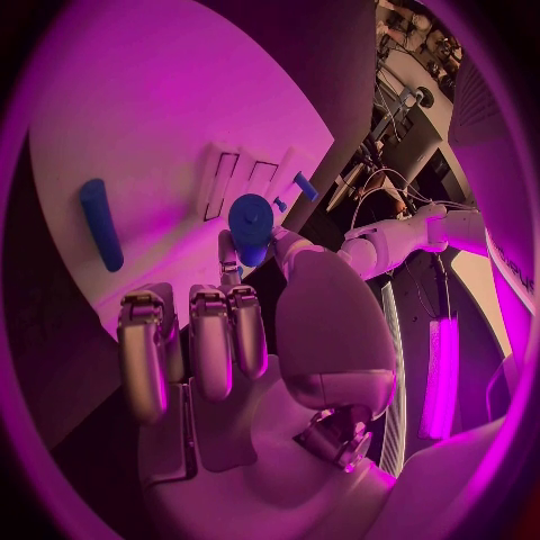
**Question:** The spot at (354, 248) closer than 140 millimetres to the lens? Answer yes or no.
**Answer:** no

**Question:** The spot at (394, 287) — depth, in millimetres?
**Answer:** 2449 millimetres

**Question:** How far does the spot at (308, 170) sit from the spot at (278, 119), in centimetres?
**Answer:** 16.2 centimetres

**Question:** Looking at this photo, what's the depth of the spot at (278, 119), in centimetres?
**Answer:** 12.2 centimetres

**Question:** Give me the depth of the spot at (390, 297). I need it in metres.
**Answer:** 2.415 metres

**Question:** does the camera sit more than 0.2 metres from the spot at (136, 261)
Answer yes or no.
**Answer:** no

